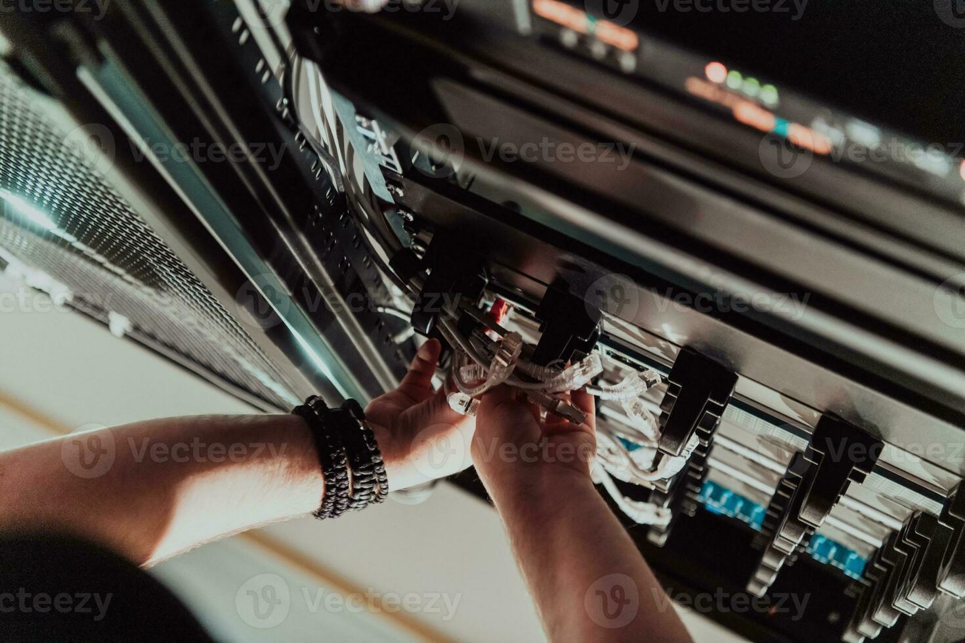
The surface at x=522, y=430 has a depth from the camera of 389 millimetres.
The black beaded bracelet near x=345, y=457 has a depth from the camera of 422 millimetres.
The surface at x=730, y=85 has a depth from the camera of 236 millimetres.
